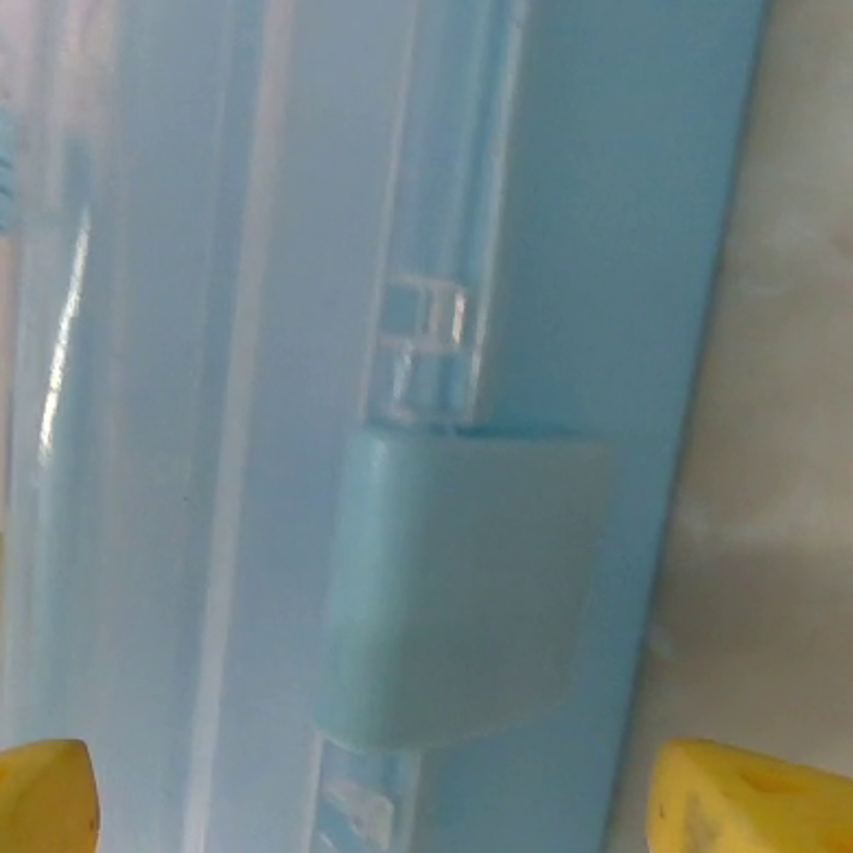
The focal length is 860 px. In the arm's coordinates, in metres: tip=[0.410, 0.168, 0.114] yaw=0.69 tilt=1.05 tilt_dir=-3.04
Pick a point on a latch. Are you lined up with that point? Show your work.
Latch: pixel (466, 580)
Spot straight below the gripper: (846, 671)
Offset right in the picture: about -0.027 m
Offset up in the picture: about 0.018 m
Picture right, in the arm's axes = (cos(yaw), sin(yaw)) = (cos(0.69), sin(0.69)) = (0.771, 0.637)
Picture up, in the arm's axes = (-sin(yaw), cos(yaw)) = (-0.637, 0.771)
Move = offset right * picture right + offset up * picture up = -0.027 * (0.771, 0.637) + 0.018 * (-0.637, 0.771) = (-0.032, -0.003) m
New position = tip + move = (0.410, 0.168) + (-0.032, -0.003) = (0.378, 0.165) m
Distance to move = sqrt((-0.032)^2 + (-0.003)^2) = 0.032 m
Lined up (within 0.02 m)? 0.032 >= 0.02, so no
